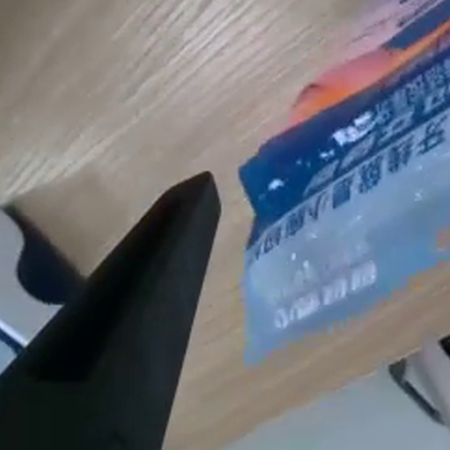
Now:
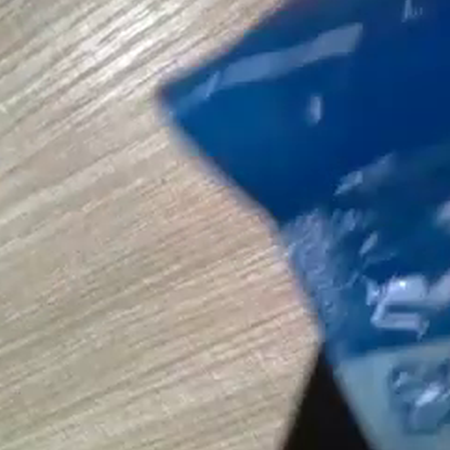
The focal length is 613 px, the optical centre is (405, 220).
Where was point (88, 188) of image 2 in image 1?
[181, 73]
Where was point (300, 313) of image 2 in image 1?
hidden
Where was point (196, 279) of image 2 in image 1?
[251, 121]
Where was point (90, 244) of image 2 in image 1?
[188, 109]
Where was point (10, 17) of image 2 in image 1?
out of view
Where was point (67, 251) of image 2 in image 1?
[176, 116]
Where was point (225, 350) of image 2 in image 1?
hidden
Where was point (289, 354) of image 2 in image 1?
hidden
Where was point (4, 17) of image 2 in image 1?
out of view
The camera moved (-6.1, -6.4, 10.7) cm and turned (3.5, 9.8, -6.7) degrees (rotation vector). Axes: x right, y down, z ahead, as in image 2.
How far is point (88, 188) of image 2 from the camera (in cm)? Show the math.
Same point in image 1: (181, 73)
Lens distortion: small
With the camera's turn undone = (181, 73) rotated by (-3.5, -9.8, 6.7) degrees = (76, 69)
Parallax in y = 69 - 188 = -119 px
Pixels from centre = 69 - 220 = -151 px
Depth = (focal length × move down - pixels from centre × move ahead) / parallax = (613 × (-6.4) - (-151) × 10.7) / (-119) = (-3923.2 - (-1615.7)) / (-119) = -2307.5 / (-119) = 19.4 cm
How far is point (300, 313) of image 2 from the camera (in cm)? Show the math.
Same point in image 1: hidden, so can't triangulate
Depth by eye ≈ 19.6 cm
